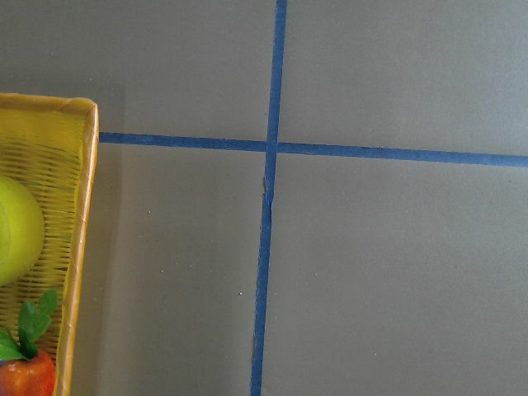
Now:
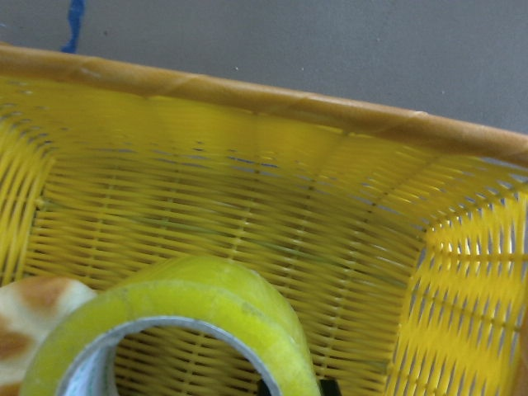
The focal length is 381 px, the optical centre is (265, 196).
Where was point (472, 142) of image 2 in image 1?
[39, 105]
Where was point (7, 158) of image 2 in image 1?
out of view
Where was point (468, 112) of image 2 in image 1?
[105, 89]
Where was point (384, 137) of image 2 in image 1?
[3, 108]
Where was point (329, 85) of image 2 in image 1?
[27, 83]
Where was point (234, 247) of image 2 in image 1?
out of view
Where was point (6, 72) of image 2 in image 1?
out of view
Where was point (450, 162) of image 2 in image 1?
[44, 116]
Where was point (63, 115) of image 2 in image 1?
out of view
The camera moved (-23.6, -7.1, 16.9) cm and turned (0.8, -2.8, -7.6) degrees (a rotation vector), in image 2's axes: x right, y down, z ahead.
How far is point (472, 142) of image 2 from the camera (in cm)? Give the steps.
Same point in image 1: (39, 105)
Lens distortion: small
Without the rotation = (39, 105) rotated by (-0.8, 2.8, 7.6) degrees = (77, 86)
Parallax in x = 77 - 472 = -395 px
Pixels from centre = 77 - 265 = -188 px
Depth = (focal length · move right - pixels from centre · move ahead) / parallax = (381 · (-23.6) - (-188) · 16.9) / (-395) = (-8991.6 - (-3177.2)) / (-395) = -5814.4 / (-395) = 14.7 cm
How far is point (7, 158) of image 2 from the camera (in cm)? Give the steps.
Same point in image 1: out of view, so can't triangulate
Depth ≈ 19.8 cm
